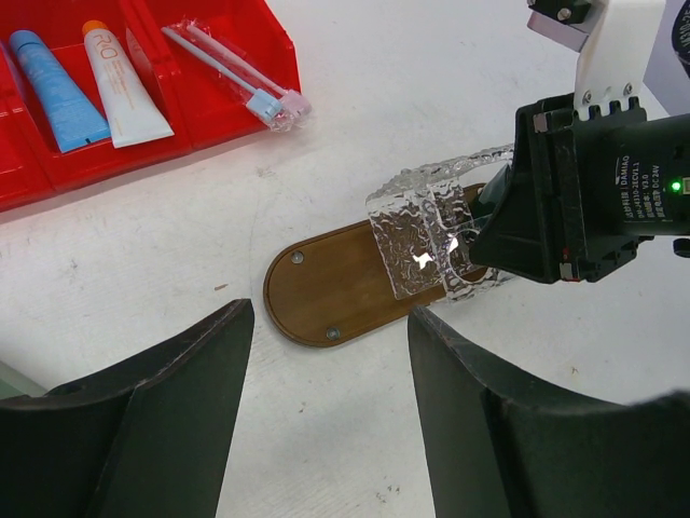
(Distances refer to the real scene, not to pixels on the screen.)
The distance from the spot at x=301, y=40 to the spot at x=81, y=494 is 55 centimeters.
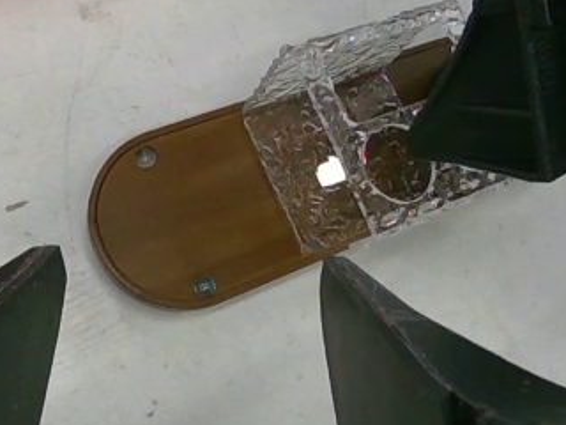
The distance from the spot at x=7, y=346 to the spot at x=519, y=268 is 40 centimeters.
